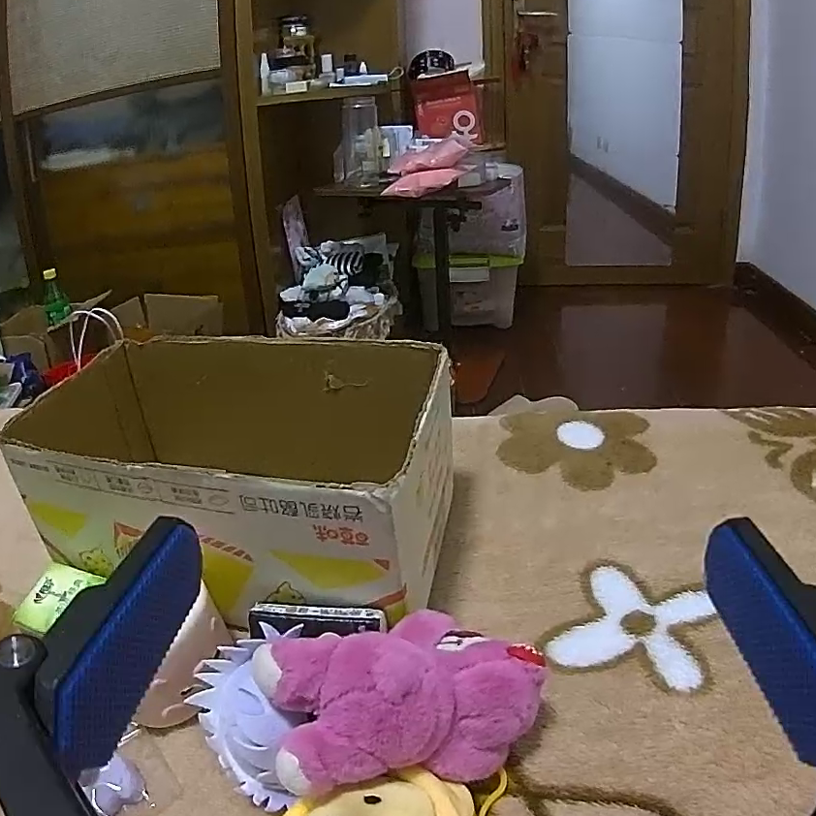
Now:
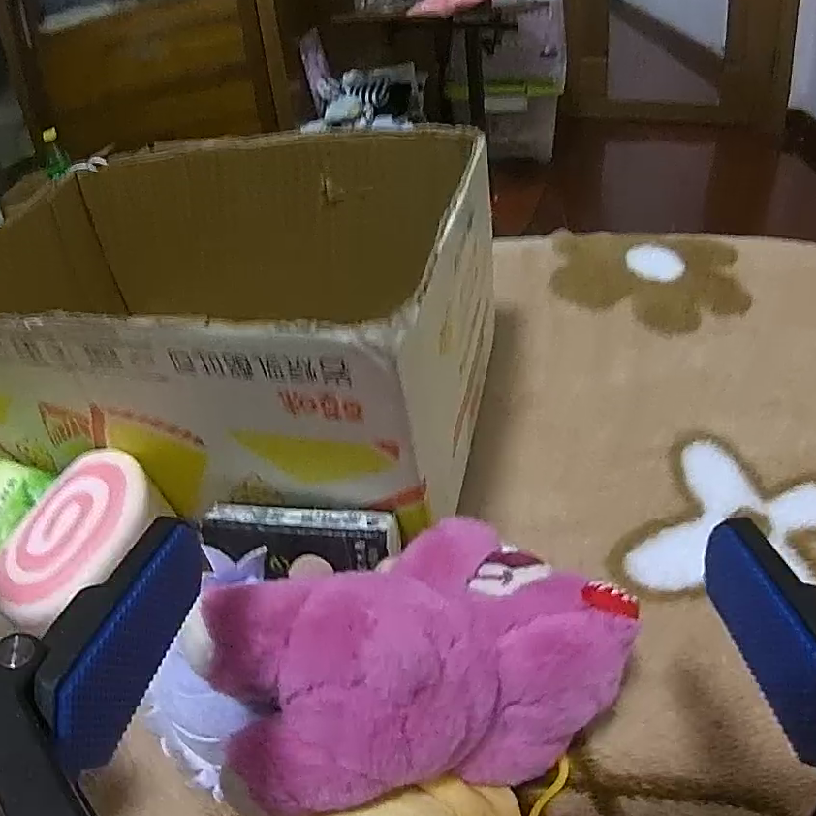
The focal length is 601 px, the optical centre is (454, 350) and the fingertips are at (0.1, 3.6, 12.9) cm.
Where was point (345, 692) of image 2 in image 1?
[363, 694]
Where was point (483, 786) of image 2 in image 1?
[446, 780]
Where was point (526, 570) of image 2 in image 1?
[472, 638]
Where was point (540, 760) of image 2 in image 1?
[485, 764]
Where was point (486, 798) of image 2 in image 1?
[449, 788]
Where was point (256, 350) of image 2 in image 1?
[302, 499]
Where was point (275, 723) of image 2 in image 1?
[314, 725]
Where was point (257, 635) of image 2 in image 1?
[308, 665]
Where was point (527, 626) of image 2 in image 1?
[473, 667]
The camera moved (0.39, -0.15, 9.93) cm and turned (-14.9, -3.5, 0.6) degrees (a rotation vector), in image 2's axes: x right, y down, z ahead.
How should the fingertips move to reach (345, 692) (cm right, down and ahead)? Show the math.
Match in image 1: (363, 694)
Lens distortion: too large to triangulate
Depth: about 10.7 cm
Right of the camera: about -2.2 cm
Down from the camera: about 7.0 cm
Offset = (right, down, depth) - fingertips = (-2.2, 7.0, 10.7) - (0.1, 3.6, 12.9) = (-2.3, 3.4, -2.2) cm
If I closed now, would that point be between the fingertips? no
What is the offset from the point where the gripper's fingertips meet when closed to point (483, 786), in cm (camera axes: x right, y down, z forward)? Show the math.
Match in image 1: (446, 780)
Lens distortion: too large to triangulate
Depth: about 12.8 cm
Right of the camera: about 0.8 cm
Down from the camera: about 11.6 cm
Offset = (right, down, depth) - fingertips = (0.8, 11.6, 12.8) - (0.1, 3.6, 12.9) = (0.7, 8.0, -0.1) cm
If I closed now, would that point be between the fingertips? no
